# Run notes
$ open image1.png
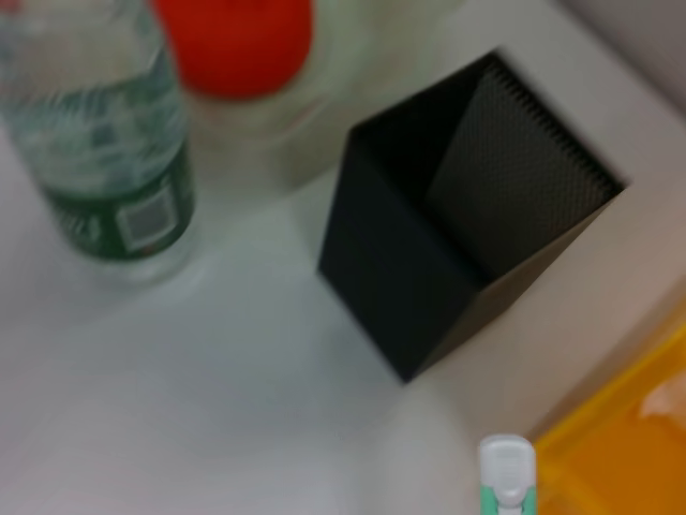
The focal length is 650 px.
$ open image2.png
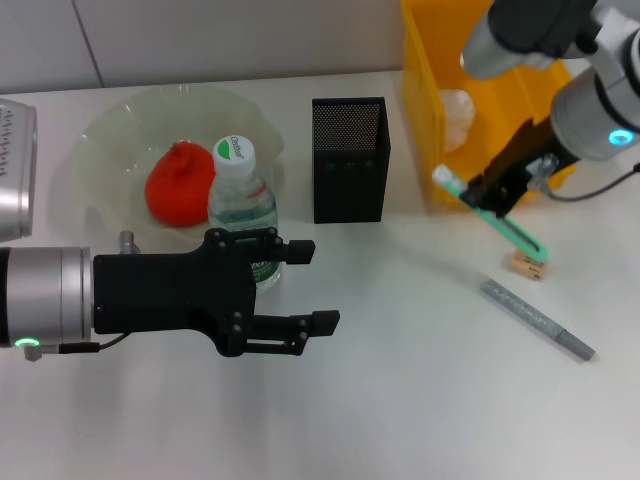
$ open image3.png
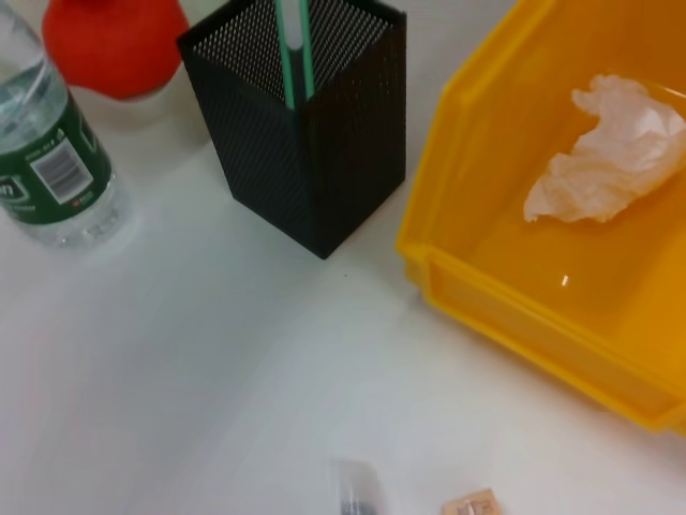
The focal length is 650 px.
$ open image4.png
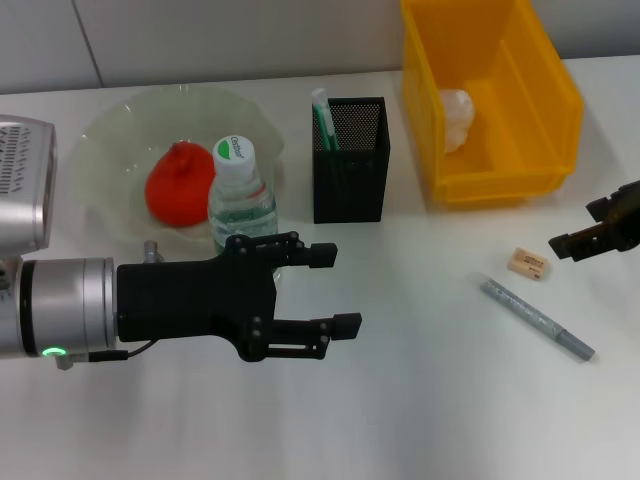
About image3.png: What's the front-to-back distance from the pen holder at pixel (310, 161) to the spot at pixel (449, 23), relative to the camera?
The depth offset of the spot at pixel (449, 23) relative to the pen holder at pixel (310, 161) is 0.156 meters.
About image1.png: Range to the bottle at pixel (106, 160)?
The bottle at pixel (106, 160) has a depth from the camera of 0.219 meters.
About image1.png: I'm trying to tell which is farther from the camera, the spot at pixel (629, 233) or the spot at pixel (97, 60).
When the spot at pixel (629, 233) and the spot at pixel (97, 60) are compared by camera distance, the farther is the spot at pixel (629, 233).
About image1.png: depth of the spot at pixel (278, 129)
Measured from the camera, the spot at pixel (278, 129) is 0.347 meters away.
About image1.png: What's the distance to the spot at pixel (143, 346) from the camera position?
Along the camera's viewing axis, the spot at pixel (143, 346) is 0.290 meters out.
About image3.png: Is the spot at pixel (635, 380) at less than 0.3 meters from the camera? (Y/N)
Y
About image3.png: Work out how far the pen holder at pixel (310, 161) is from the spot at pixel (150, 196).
The spot at pixel (150, 196) lies at a distance from the pen holder at pixel (310, 161) of about 0.137 meters.
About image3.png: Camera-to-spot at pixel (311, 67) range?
The distance from the camera to the spot at pixel (311, 67) is 0.322 meters.
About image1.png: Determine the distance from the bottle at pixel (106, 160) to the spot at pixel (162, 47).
Measured in 3D, the distance from the bottle at pixel (106, 160) to the spot at pixel (162, 47) is 0.042 meters.
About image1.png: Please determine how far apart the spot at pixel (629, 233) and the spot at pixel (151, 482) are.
A straight line from the spot at pixel (629, 233) to the spot at pixel (151, 482) would be 0.267 meters long.
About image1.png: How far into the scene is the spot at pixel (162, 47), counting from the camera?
The spot at pixel (162, 47) appears at a camera distance of 0.212 meters.
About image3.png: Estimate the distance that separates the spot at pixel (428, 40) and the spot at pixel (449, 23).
The distance from the spot at pixel (428, 40) to the spot at pixel (449, 23) is 0.021 meters.
